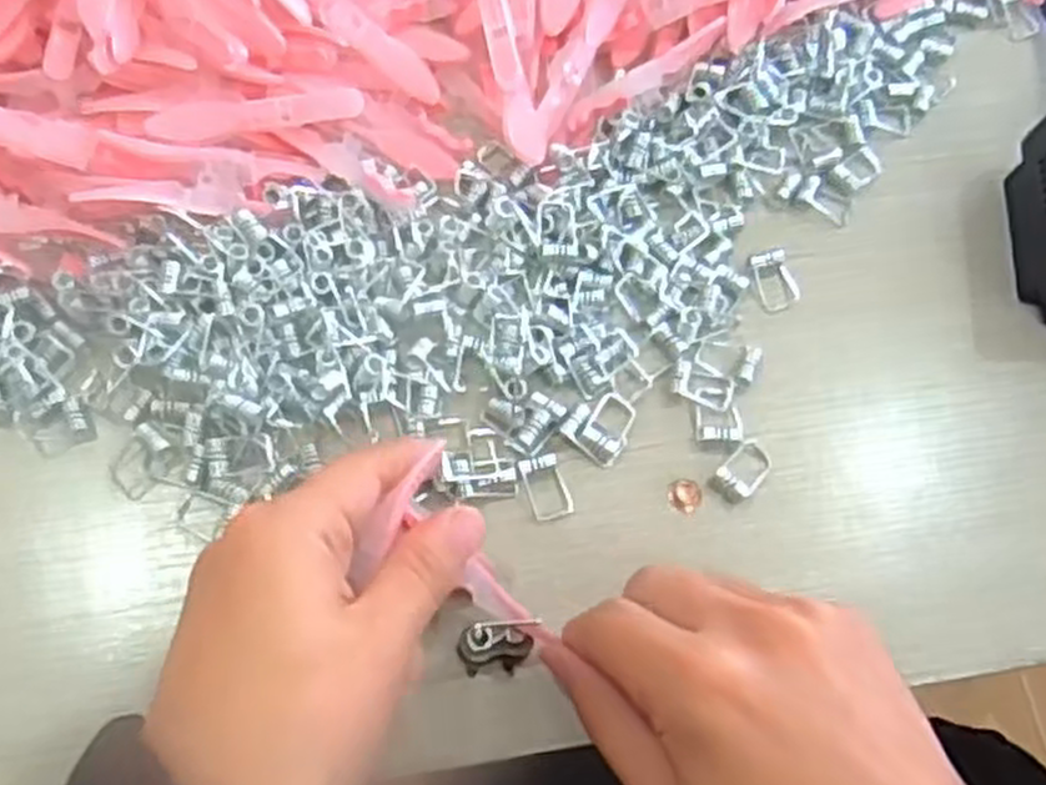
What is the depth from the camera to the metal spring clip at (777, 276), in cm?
37.9
